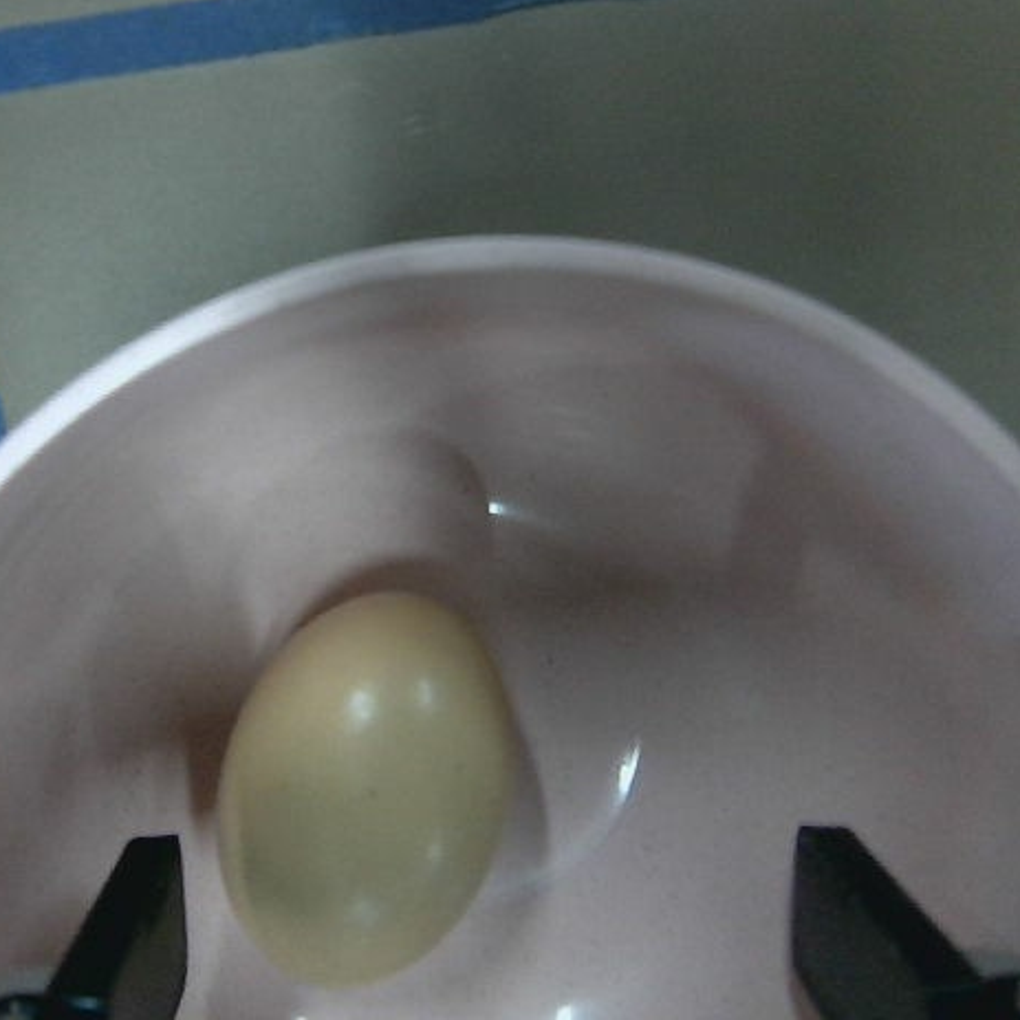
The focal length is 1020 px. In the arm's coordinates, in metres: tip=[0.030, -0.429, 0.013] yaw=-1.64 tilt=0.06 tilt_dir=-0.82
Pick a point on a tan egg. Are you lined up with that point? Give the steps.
Tan egg: pixel (364, 778)
Where the gripper would land: (481, 861)
Gap right in the image ≈ -0.017 m
Gap up in the image ≈ 0.018 m
Image right, in the arm's axes = (cos(yaw), sin(yaw)) = (cos(-1.64), sin(-1.64)) = (-0.069, -0.998)
Image up, in the arm's axes = (-sin(yaw), cos(yaw)) = (0.998, -0.069)
Move = gap right × image right + gap up × image up = -0.017 × (-0.069, -0.998) + 0.018 × (0.998, -0.069) = (0.019, 0.016) m
Target = tip + move = (0.030, -0.429) + (0.019, 0.016) = (0.049, -0.413) m
Distance to move = √(0.019² + 0.016²) = 0.025 m
Lined up (within 0.02 m)? 0.025 ≥ 0.02, so no
